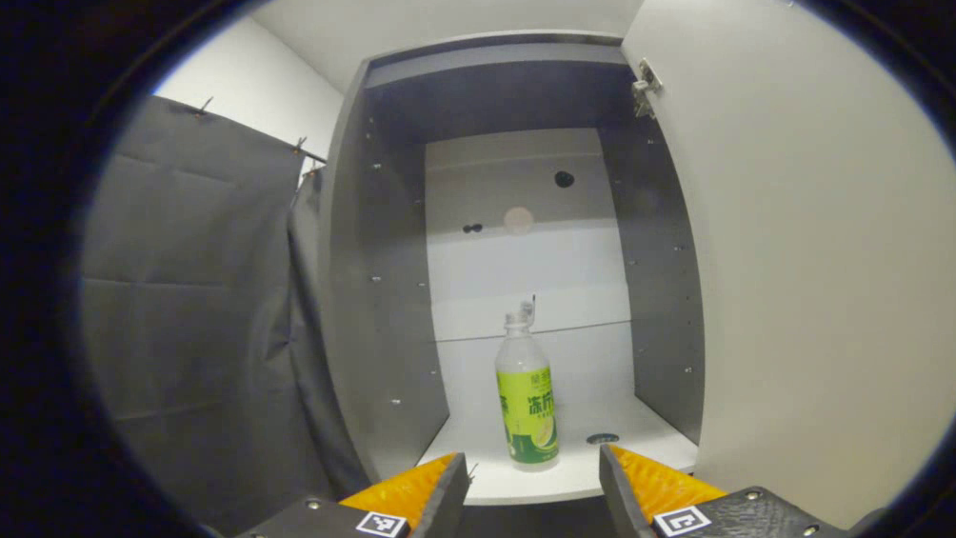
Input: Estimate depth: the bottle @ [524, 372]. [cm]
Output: 32.7
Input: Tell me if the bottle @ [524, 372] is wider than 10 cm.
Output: no
